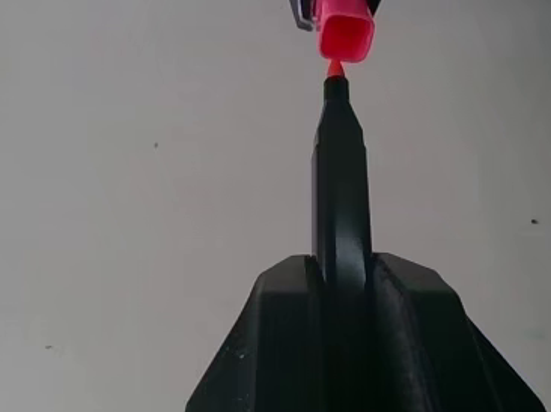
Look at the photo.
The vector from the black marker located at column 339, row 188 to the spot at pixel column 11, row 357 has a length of twelve centimetres.
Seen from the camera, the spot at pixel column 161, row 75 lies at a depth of twenty-three centimetres.
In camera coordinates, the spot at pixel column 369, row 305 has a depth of nine centimetres.
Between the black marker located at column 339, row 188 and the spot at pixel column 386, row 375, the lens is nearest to the spot at pixel column 386, row 375.
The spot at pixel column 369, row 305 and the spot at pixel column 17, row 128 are eighteen centimetres apart.
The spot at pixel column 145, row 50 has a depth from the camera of twenty-three centimetres.
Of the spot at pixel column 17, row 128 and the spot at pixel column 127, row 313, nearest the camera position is the spot at pixel column 127, row 313.
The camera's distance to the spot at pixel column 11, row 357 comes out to seventeen centimetres.
